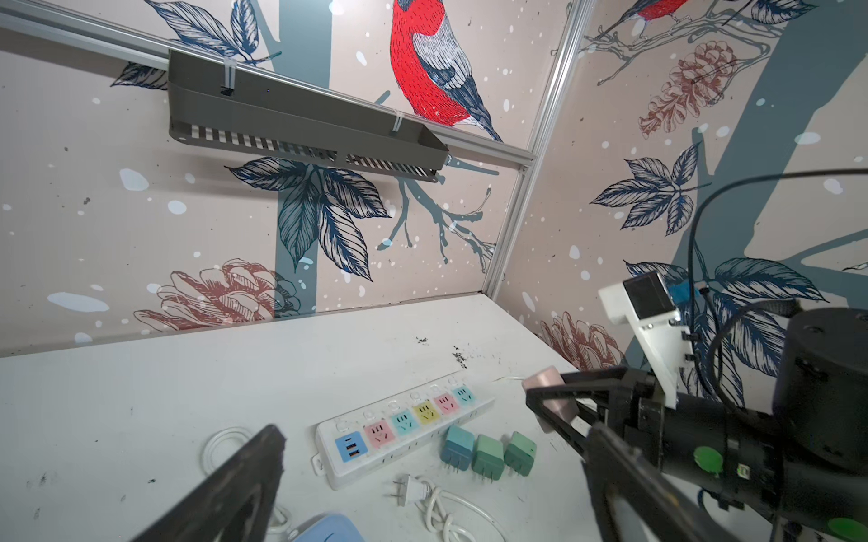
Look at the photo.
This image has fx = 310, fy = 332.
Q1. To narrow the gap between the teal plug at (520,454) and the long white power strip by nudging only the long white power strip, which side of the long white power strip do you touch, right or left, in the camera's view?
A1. Left

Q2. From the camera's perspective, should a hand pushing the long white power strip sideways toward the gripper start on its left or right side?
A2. Left

